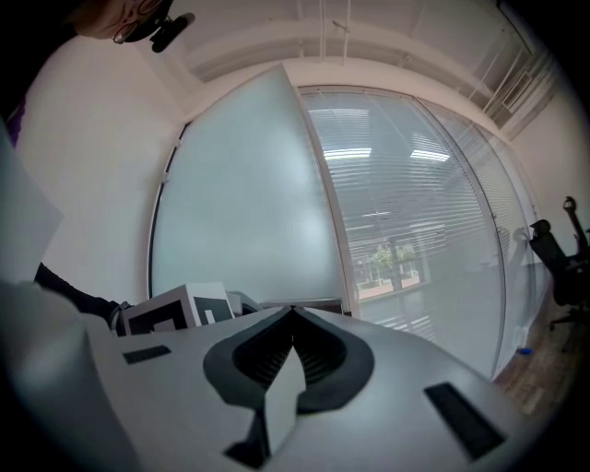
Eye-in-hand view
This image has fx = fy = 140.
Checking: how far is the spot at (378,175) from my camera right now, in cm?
56.4 centimetres
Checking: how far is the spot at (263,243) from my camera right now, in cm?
56.8 centimetres
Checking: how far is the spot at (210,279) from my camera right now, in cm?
56.6 centimetres
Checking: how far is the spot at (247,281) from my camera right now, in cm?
54.3 centimetres
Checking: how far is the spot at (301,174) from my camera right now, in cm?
62.0 centimetres
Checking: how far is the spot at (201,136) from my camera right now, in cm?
79.0 centimetres
